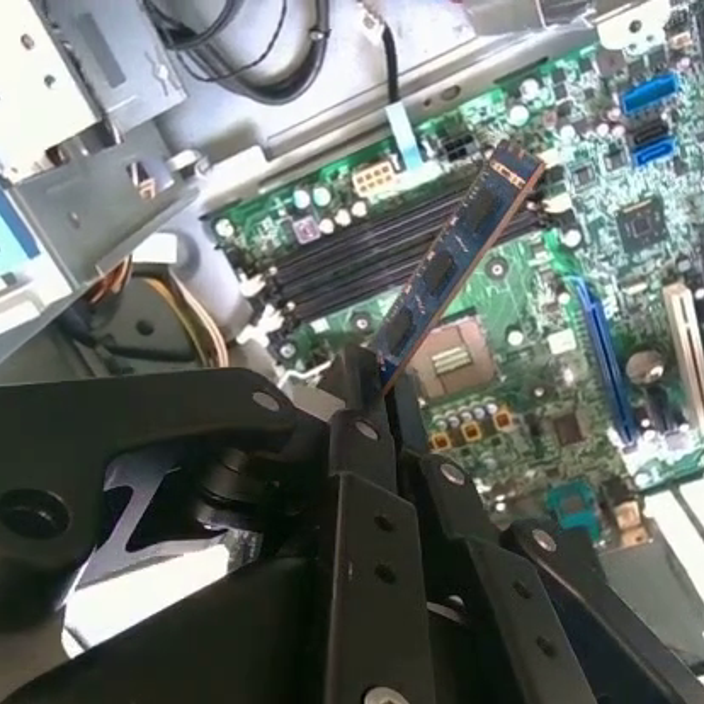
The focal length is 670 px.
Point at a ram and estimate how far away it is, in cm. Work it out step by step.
Pixel: (453, 262)
Edge pixels: (379, 354), (526, 154)
Size in the image = √((526 − 379)² + (354 − 154)²) = 248 px
Real size ≈ 5.2 cm
Distance from the camera = focal length × real size / size in the image = 670 × 5.2 / 248 = 14.0 cm
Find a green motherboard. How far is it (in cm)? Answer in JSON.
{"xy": [619, 223], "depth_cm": 32.8}
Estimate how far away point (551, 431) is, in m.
0.385
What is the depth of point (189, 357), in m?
0.382
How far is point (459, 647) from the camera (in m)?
0.084
